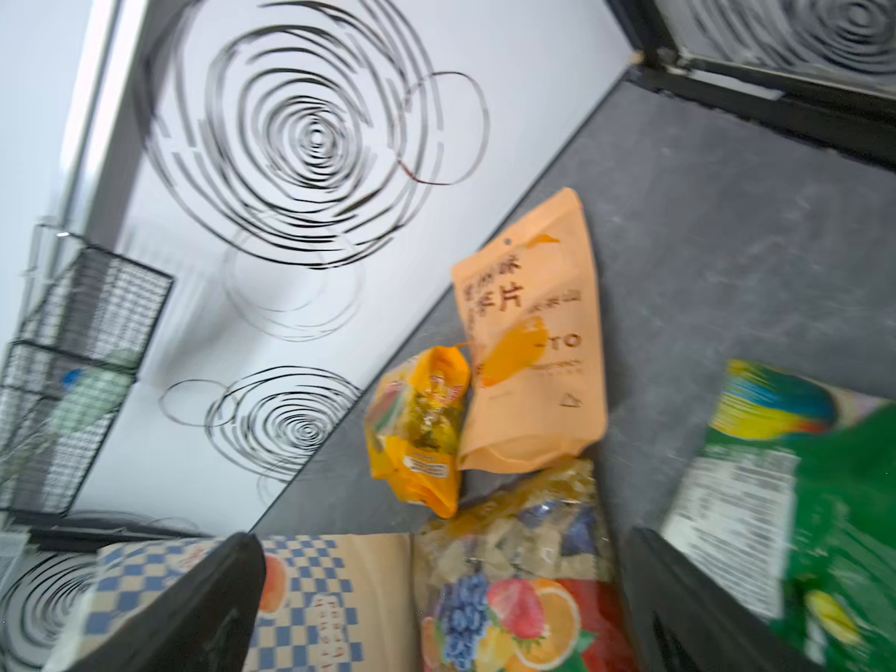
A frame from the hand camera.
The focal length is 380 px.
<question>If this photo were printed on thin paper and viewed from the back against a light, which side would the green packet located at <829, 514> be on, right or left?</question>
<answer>left</answer>
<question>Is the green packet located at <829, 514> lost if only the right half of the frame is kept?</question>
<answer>no</answer>
